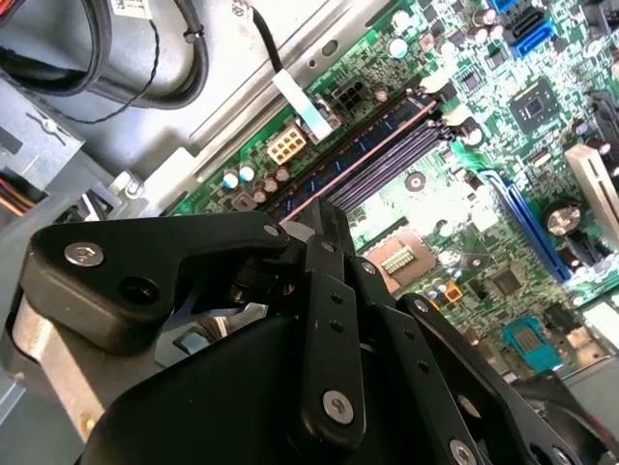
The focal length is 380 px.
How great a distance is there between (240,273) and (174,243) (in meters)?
0.026

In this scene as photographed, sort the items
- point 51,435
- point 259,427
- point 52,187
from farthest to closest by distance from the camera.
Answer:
point 51,435 → point 52,187 → point 259,427

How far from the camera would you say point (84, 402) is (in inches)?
2.37

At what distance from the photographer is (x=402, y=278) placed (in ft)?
0.821

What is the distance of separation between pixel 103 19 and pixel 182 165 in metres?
0.076

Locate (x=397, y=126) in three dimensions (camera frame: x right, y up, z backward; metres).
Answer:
(0.040, 0.047, -0.169)

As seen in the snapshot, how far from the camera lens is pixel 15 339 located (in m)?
0.072

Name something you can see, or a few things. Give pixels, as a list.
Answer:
- ram (372, 156)

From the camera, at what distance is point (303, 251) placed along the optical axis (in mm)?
119

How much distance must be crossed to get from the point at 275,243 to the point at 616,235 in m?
0.233

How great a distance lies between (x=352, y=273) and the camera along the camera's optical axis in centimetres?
12.1

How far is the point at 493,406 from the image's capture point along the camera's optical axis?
0.088 metres

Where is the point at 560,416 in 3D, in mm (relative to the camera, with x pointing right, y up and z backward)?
(141, -103, -212)

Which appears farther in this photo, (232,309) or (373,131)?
(373,131)

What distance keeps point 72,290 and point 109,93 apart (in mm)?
158

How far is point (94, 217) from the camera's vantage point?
204 millimetres

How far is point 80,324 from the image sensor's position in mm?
64

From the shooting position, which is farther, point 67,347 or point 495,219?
point 495,219
